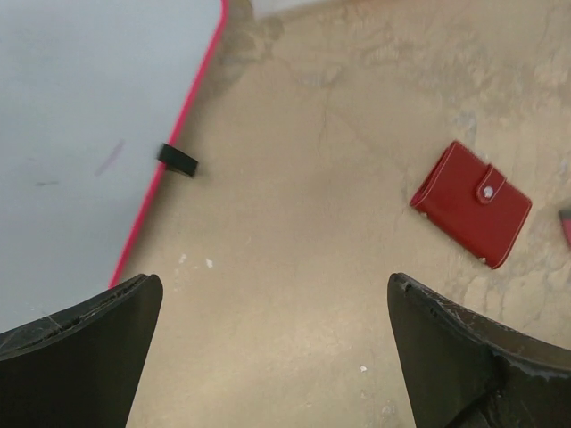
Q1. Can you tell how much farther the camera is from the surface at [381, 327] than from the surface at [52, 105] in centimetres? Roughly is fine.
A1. 5

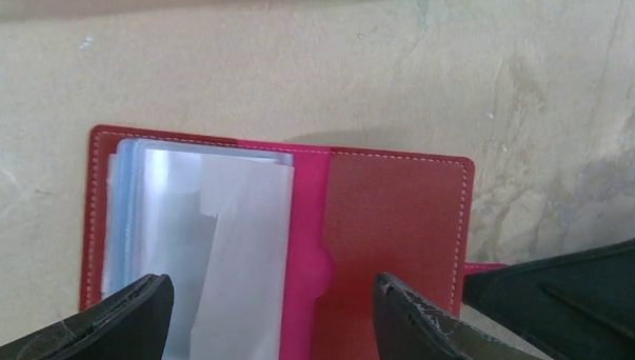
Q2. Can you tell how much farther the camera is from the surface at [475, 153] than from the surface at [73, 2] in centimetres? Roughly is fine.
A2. 6

